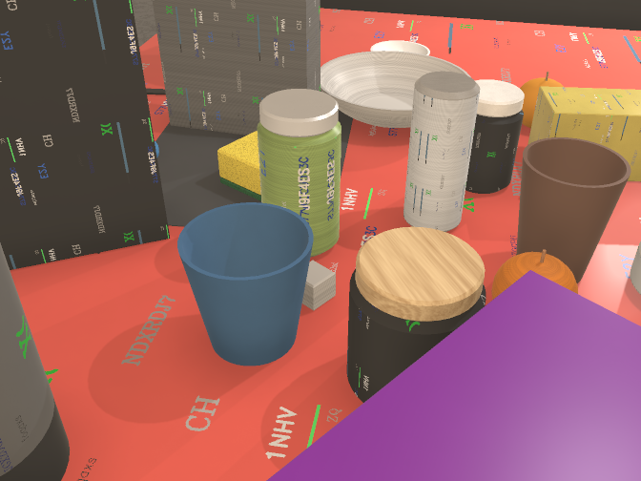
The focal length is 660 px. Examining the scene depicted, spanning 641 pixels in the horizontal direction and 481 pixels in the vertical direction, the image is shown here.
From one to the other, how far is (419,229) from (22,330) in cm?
23.2

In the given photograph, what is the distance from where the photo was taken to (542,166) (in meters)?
0.525

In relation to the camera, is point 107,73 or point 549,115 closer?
point 107,73

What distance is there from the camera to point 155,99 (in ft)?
2.702

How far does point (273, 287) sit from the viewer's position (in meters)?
0.407

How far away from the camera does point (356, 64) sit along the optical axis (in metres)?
0.835

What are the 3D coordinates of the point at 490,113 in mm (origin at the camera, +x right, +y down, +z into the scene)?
(155, -116, 590)

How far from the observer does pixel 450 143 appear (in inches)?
20.89

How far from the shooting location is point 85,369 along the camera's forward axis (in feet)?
1.491

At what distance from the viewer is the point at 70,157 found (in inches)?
19.99

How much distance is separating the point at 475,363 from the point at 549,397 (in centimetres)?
4.0

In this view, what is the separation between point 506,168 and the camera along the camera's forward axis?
62.5 cm

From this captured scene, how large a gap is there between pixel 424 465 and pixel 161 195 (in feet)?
1.143

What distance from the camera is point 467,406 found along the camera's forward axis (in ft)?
1.019

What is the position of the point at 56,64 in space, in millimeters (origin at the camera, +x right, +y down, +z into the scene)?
(-183, -123, 468)

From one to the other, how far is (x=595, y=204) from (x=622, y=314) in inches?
3.76

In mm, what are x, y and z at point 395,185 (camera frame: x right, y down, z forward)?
(75, -55, 655)

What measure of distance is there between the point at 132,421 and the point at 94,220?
0.628 ft

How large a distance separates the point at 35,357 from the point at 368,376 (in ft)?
0.614
